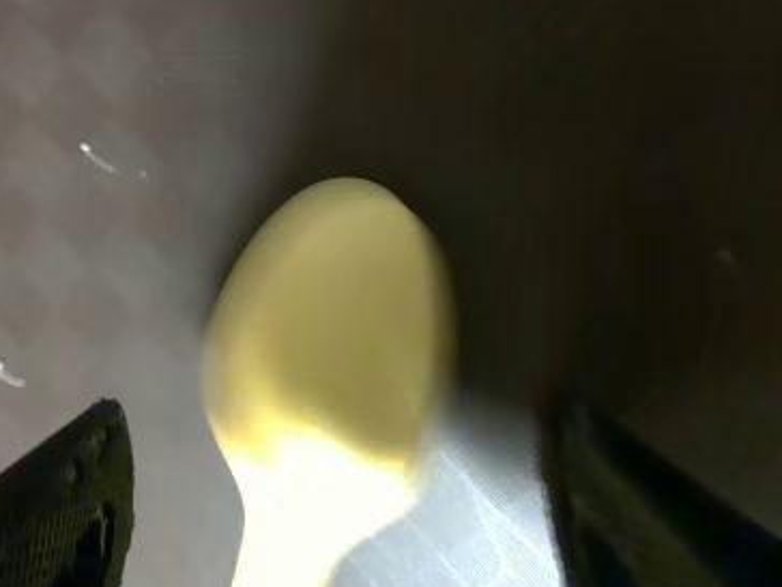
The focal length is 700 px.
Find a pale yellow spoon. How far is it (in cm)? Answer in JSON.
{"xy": [327, 349], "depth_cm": 9.8}
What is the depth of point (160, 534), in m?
0.124
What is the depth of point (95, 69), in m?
0.114
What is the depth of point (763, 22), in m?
0.080
